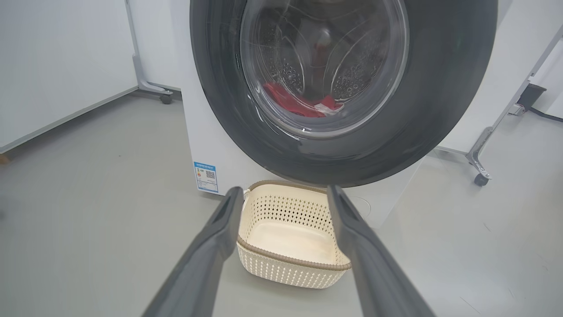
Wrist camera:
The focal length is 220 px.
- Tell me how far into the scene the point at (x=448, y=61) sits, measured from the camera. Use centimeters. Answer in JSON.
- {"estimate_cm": 33.1}
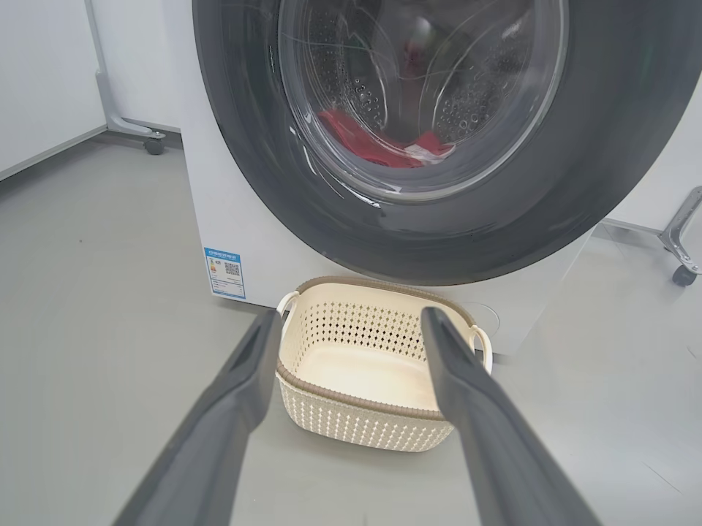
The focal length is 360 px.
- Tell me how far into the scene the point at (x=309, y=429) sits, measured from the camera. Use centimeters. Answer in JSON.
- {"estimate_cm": 47.7}
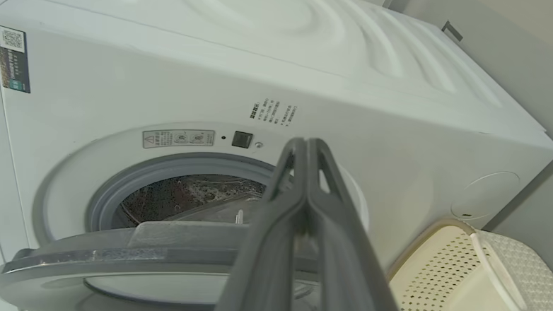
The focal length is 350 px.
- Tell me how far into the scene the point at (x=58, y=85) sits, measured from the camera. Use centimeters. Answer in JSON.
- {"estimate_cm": 32.4}
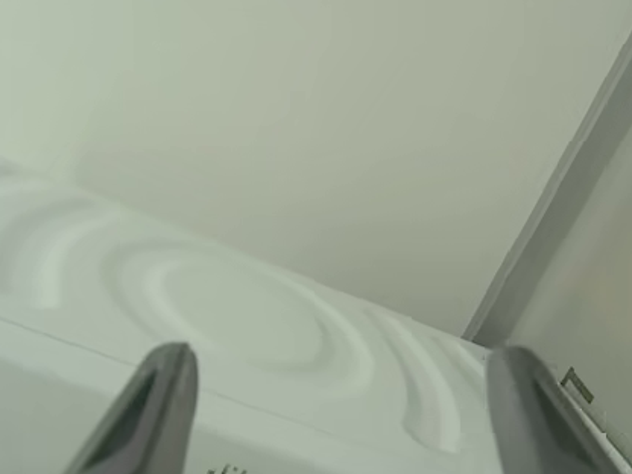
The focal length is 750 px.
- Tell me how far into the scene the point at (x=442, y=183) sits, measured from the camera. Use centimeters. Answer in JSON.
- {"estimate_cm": 106.4}
